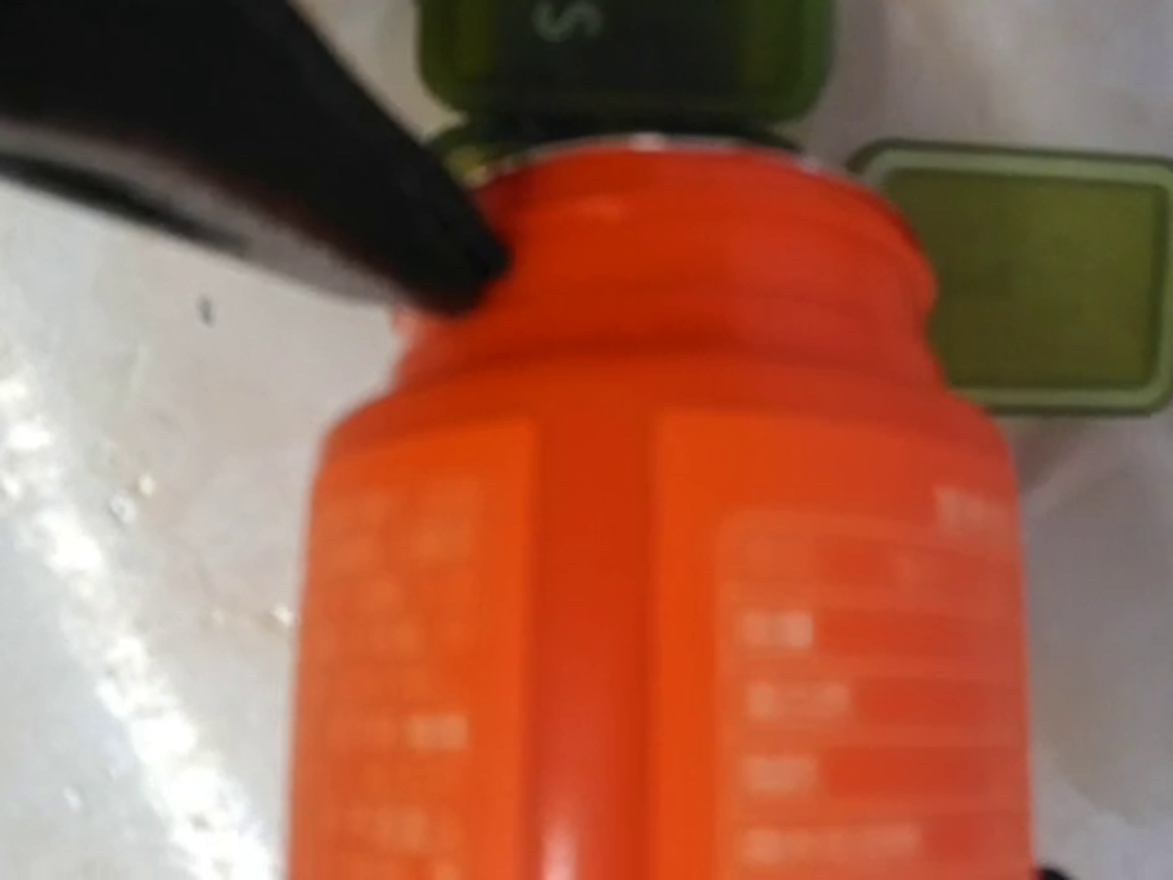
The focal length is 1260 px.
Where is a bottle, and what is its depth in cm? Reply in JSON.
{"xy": [665, 581], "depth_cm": 6.9}
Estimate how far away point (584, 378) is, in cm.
7.4
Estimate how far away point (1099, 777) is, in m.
0.163
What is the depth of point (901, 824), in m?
0.069
